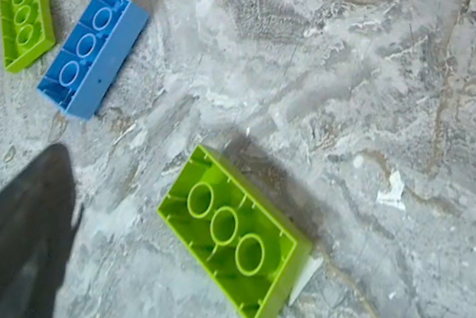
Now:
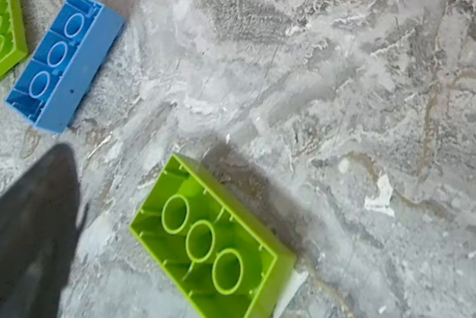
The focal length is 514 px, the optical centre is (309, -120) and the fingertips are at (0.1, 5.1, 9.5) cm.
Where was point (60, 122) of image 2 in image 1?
[87, 110]
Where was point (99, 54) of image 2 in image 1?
[125, 46]
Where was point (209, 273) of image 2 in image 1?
[232, 255]
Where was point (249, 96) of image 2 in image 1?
[268, 93]
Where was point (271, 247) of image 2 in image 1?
[290, 233]
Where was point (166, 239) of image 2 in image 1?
[191, 222]
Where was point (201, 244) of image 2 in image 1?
[225, 228]
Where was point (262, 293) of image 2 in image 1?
[281, 276]
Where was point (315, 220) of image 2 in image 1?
[330, 211]
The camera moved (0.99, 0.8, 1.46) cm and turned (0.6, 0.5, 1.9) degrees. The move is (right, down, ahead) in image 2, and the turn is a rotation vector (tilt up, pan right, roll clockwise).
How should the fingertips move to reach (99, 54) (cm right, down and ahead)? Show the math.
In image 1: (125, 46)
Lens distortion: small
Without the rotation = (125, 46) rotated by (-0.6, -0.5, -1.9) degrees = (125, 59)
Parallax in x = 125 − 99 = 26 px
Pixels from centre = 125 − 309 = -184 px
Depth = (focal length × move right − pixels from centre × move ahead) ÷ parallax = (514 × 0.99 − (-184) × 1.46) ÷ 26 = (508.86 − (-268.64)) ÷ 26 = 777.5 ÷ 26 = 29.9 cm
Right of the camera ≈ -12.2 cm
Down from the camera ≈ 9.4 cm
From the fingertips = (right, down, depth) − fingertips = (-12.2, 9.4, 29.9) − (0.1, 5.1, 9.5) = (-12.3, 4.3, 20.4) cm
Would the fingertips close on that exact spot? no
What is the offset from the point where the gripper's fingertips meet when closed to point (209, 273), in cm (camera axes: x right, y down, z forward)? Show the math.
In image 1: (232, 255)
Lens distortion: small
Without the rotation = (232, 255) rotated by (-0.6, -0.5, -1.9) degrees = (239, 266)
Parallax in x = 239 − 209 = 30 px
Pixels from centre = 239 − 309 = -70 px
Depth = (focal length × move right − pixels from centre × move ahead) ÷ parallax = (514 × 0.99 − (-70) × 1.46) ÷ 30 = (508.86 − (-102.2)) ÷ 30 = 611.06 ÷ 30 = 20.4 cm
Right of the camera ≈ -4.0 cm
Down from the camera ≈ 14.6 cm
From the fingertips = (right, down, depth) − fingertips = (-4.0, 14.6, 20.4) − (0.1, 5.1, 9.5) = (-4.1, 9.5, 10.9) cm
Would the fingertips close on that exact spot? no
